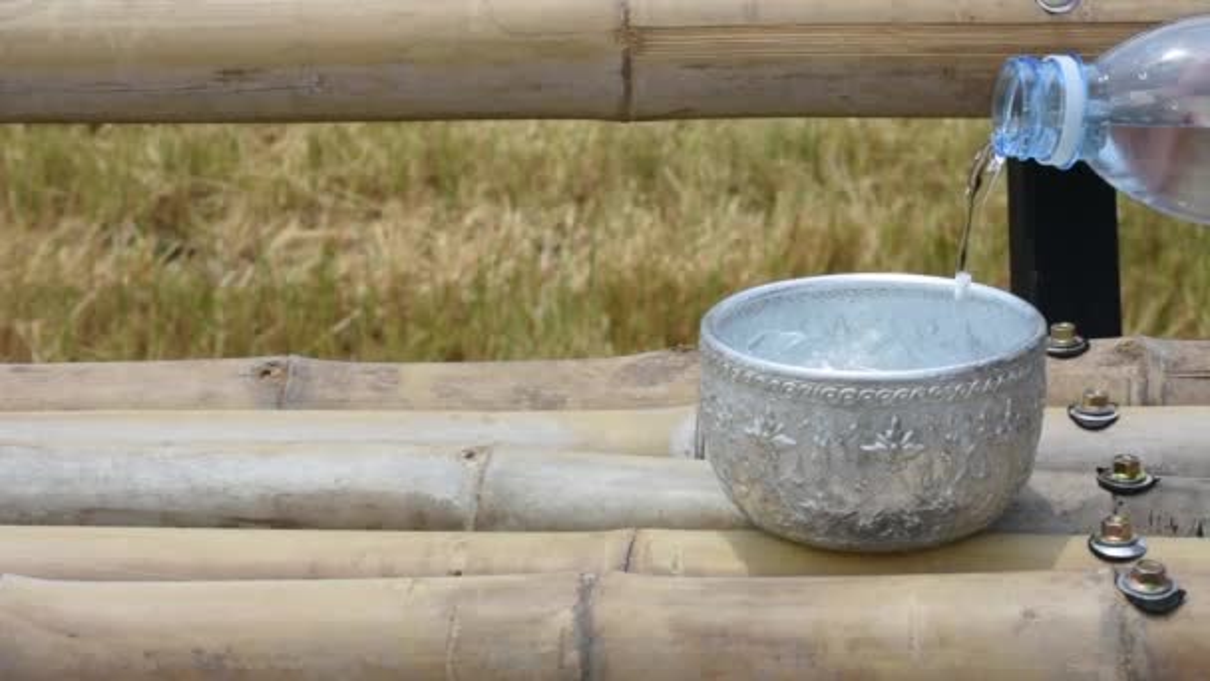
Input: What's the span of the bowl rim along its longest direction? In centimeters, please.
Output: Probably 10.1 centimeters.
Input: narrower than 4 centimeters, the clear plastic bottle neck? True or false?
Output: True
Input: Planning a pinch grasp: is the engraved metal bowl at [872, 407] narrower than the 5 centimeters finger gap? True or false?
Output: False
Input: how far apart the bowl rim at [868, 377] and the clear plastic bottle neck at [1041, 110]
In centimeters, please.
Output: Approximately 12.6 centimeters.
